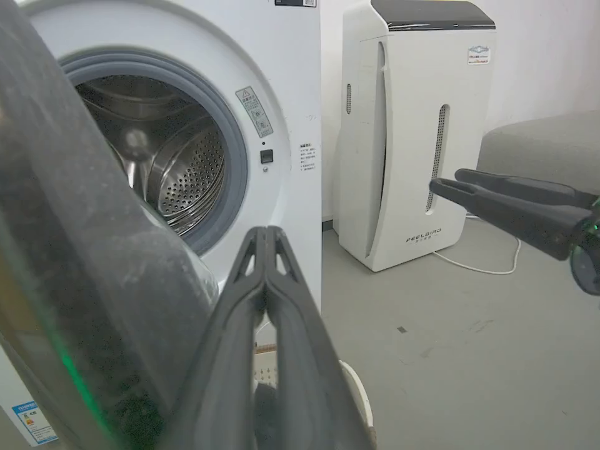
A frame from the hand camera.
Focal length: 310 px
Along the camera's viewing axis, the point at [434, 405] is 62.3 cm out.
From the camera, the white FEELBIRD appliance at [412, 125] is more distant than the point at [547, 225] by 62.8 cm.
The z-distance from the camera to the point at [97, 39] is 34.2 cm.
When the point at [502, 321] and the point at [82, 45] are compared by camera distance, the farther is the point at [502, 321].
